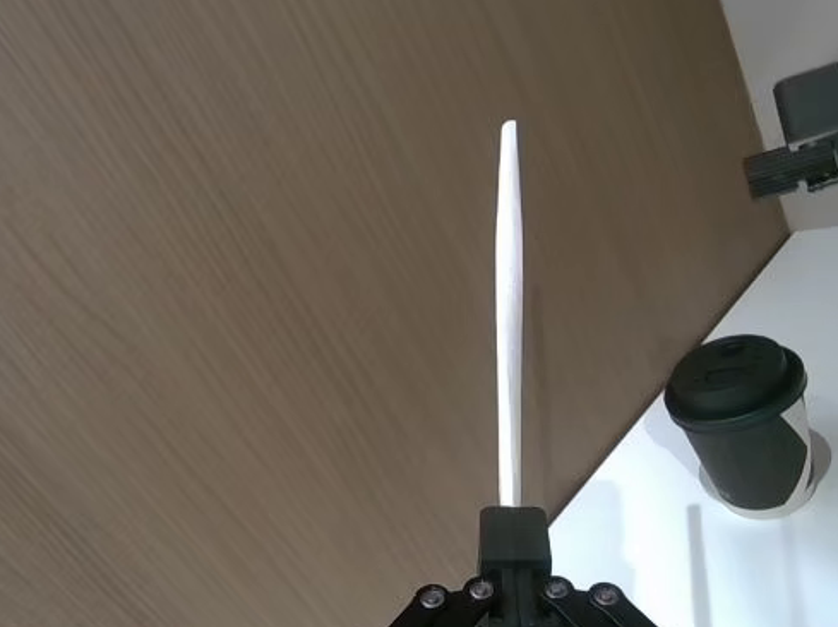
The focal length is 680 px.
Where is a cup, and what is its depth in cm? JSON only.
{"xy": [734, 393], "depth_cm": 40.9}
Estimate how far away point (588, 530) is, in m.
0.527
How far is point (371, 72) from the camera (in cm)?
43.8
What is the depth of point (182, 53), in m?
0.363
